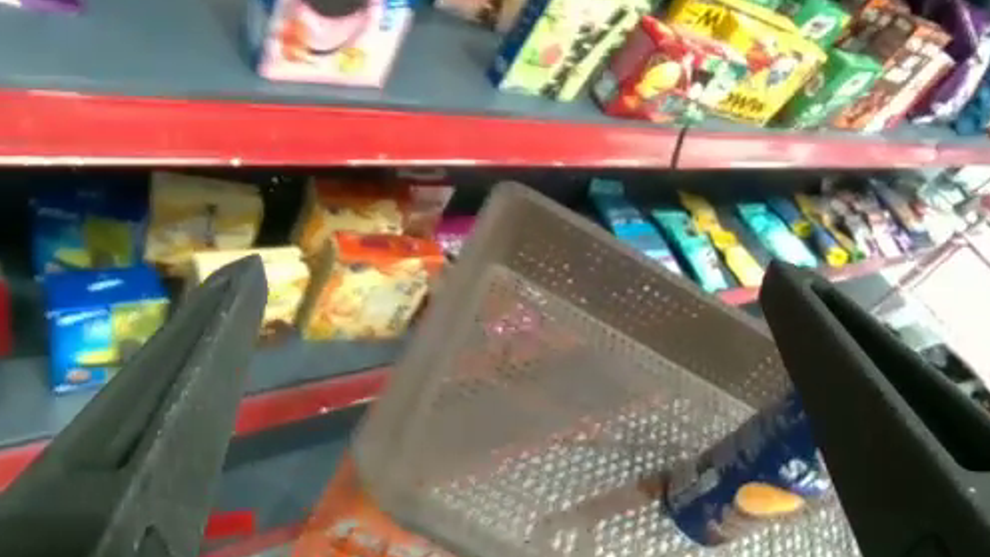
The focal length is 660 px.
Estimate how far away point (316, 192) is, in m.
0.75
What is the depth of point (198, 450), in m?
0.09
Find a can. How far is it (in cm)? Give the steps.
Pixel: (757, 478)
Opposite edges: (724, 438), (767, 524)
Apparent size = sqrt((767 - 724)^2 + (524 - 438)^2) = 96 px
True size ≈ 6.8 cm
Depth = focal length * true size / apparent size = 660 * 6.8 / 96 = 46.8 cm
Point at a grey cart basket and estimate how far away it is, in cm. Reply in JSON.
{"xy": [579, 372], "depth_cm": 59.3}
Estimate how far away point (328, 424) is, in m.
1.18
